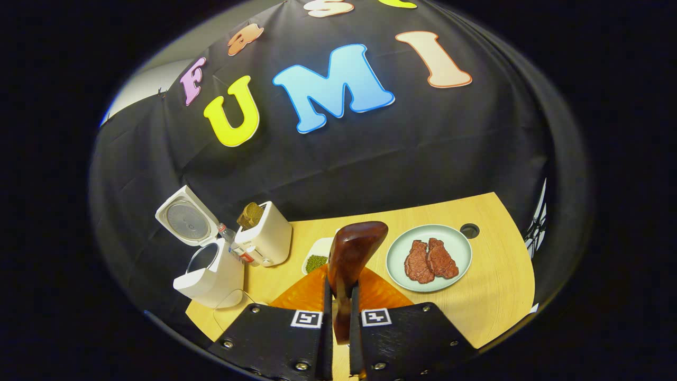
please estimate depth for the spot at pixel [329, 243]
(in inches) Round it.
19 in
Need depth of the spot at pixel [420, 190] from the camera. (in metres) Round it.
0.54 m
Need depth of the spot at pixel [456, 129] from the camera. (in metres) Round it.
0.40 m
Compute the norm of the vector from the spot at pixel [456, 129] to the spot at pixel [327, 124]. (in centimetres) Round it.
42 cm
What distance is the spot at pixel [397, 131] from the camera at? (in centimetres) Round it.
46 cm
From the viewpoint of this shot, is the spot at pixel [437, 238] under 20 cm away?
no
